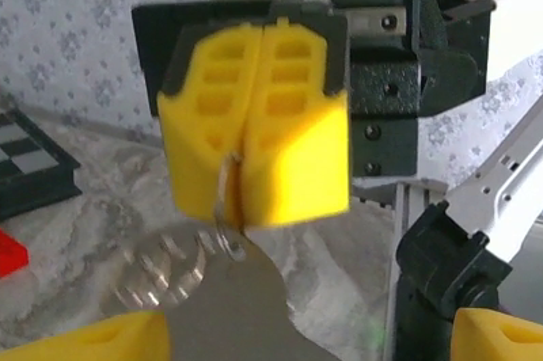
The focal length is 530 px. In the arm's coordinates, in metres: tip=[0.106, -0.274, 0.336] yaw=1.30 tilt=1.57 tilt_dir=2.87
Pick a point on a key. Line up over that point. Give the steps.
Key: pixel (247, 338)
Going straight down, the gripper lands: below the image
Offset right in the image ≈ -0.008 m
Offset up in the image ≈ 0.302 m
Image right, in the arm's axes = (cos(yaw), sin(yaw)) = (cos(1.30), sin(1.30)) = (0.267, 0.964)
Image up, in the arm's axes = (-sin(yaw), cos(yaw)) = (-0.964, 0.267)
Move = offset right × image right + offset up × image up = -0.008 × (0.267, 0.964) + 0.302 × (-0.964, 0.267) = (-0.293, 0.073) m
Goal = tip + move = (0.106, -0.274) + (-0.293, 0.073) = (-0.187, -0.201) m
Distance to move = √((-0.293)² + 0.073²) = 0.302 m
Already lined up (within 0.02 m)? 0.302 ≥ 0.02, so no
